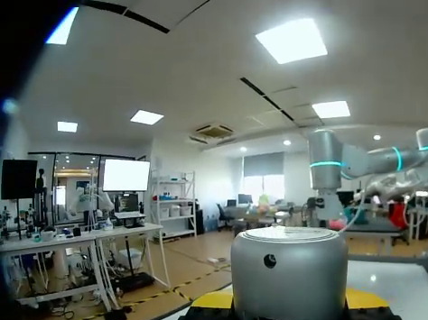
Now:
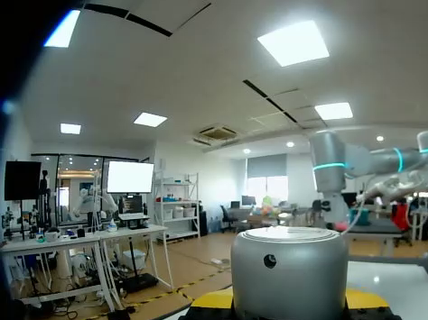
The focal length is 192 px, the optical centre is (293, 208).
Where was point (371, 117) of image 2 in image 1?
[368, 116]
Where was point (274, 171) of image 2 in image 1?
[270, 170]
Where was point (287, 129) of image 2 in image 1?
[284, 127]
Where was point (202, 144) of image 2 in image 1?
[199, 142]
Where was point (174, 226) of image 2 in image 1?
[171, 225]
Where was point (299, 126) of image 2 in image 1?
[296, 124]
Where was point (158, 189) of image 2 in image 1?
[154, 188]
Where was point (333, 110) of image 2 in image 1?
[330, 108]
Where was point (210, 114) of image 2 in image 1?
[207, 112]
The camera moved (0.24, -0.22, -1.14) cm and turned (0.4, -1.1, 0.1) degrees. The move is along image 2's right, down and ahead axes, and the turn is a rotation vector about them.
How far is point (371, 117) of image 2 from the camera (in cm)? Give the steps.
Match in image 1: (368, 116)
Lens distortion: too large to triangulate
Estimated depth: about 322.4 cm
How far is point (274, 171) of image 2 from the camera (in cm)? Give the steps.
Match in image 1: (270, 170)
Lens distortion: small
Corrected for the turn = (270, 170) rotated by (-0.4, 1.1, -0.1) degrees = (274, 172)
Parallax in y = 172 - 171 = 1 px, too small to triangulate
Estimated depth: about 543.4 cm
